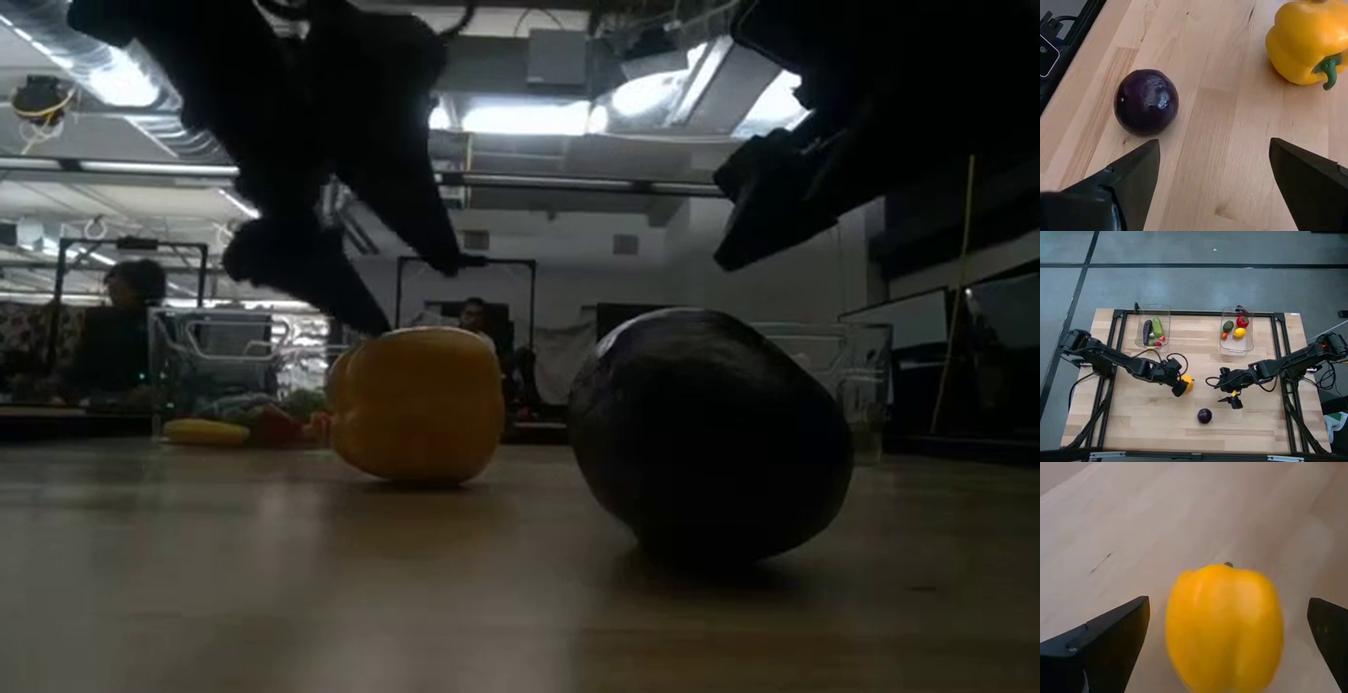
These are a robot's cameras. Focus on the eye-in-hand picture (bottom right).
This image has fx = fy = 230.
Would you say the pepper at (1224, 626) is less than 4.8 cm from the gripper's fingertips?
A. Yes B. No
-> A
